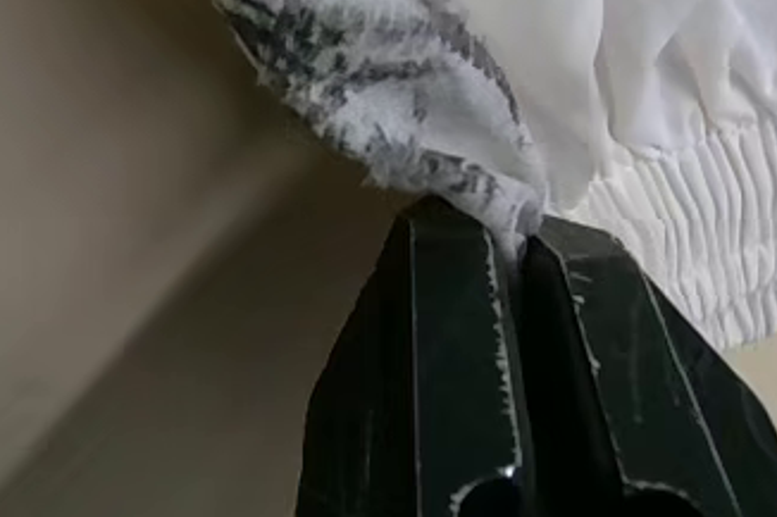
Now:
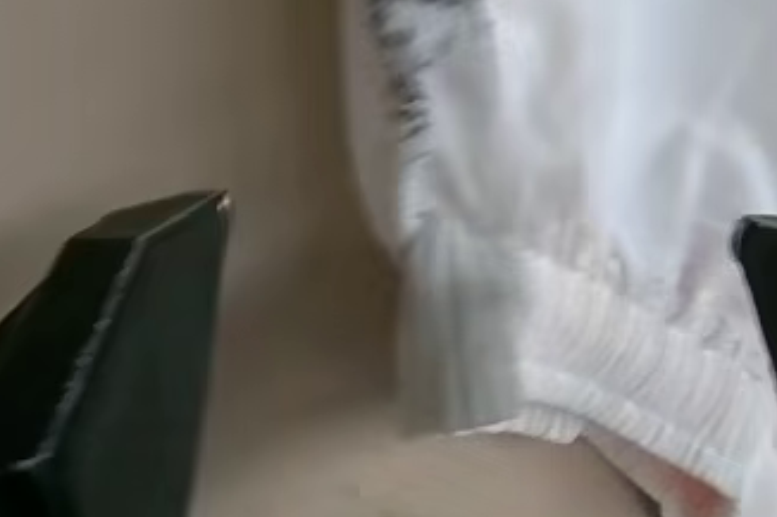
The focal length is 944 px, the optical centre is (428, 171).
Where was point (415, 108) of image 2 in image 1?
moved
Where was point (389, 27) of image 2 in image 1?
moved
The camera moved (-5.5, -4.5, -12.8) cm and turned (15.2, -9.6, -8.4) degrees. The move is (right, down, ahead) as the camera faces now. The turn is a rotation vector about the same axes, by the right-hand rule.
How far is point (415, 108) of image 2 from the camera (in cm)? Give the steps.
In image 1: it moved, so can't triangulate
Estimated depth: about 11.5 cm
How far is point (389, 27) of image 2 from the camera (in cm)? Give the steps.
In image 1: it moved, so can't triangulate
Estimated depth: about 11.3 cm
